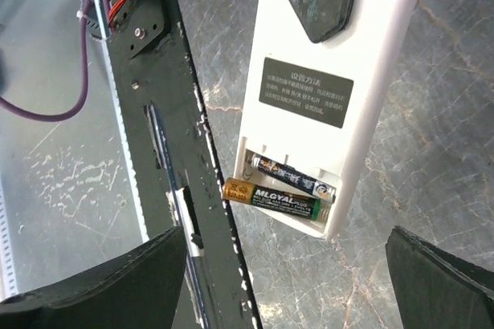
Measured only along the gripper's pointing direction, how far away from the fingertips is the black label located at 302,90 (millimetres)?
Looking down the gripper's axis, the fingertips are behind the black label located at 302,90 by 26 mm.
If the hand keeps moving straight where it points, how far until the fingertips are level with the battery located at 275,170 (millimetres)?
Only counting the approach direction, the battery located at 275,170 is forward of the fingertip plane by 19 mm.
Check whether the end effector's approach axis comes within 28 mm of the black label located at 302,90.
No
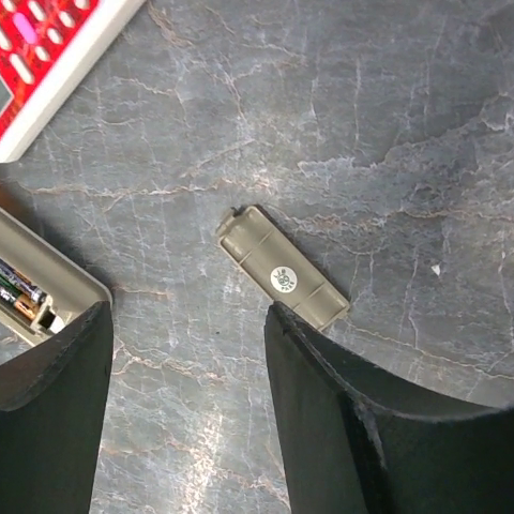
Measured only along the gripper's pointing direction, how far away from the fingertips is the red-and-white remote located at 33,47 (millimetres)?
Looking down the gripper's axis, the fingertips are behind the red-and-white remote located at 33,47 by 114 mm.
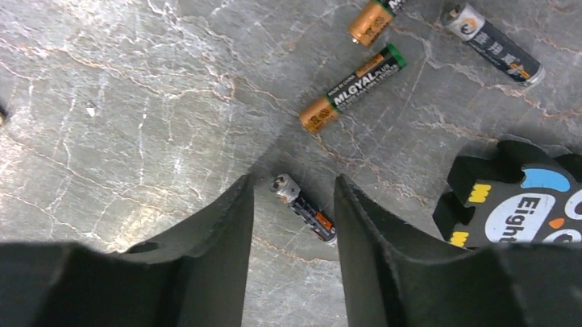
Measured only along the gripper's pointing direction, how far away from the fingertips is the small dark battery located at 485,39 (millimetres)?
Looking down the gripper's axis, the fingertips are behind the small dark battery located at 485,39 by 17 mm.
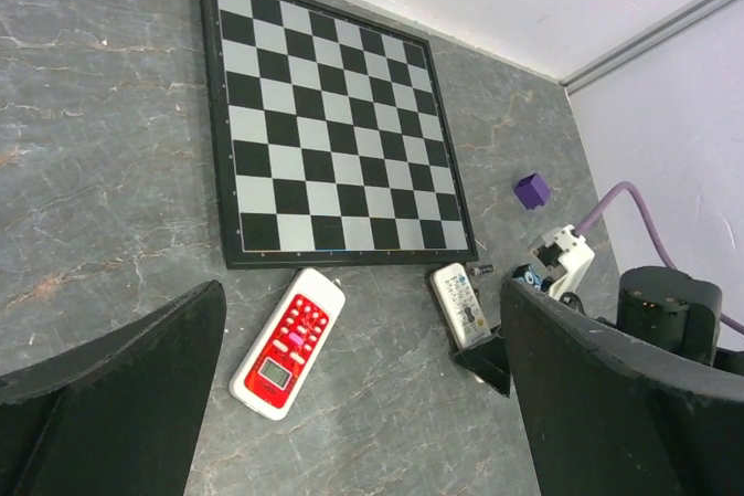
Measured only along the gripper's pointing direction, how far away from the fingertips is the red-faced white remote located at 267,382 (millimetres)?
Looking down the gripper's axis, the fingertips are behind the red-faced white remote located at 267,382 by 74 mm.
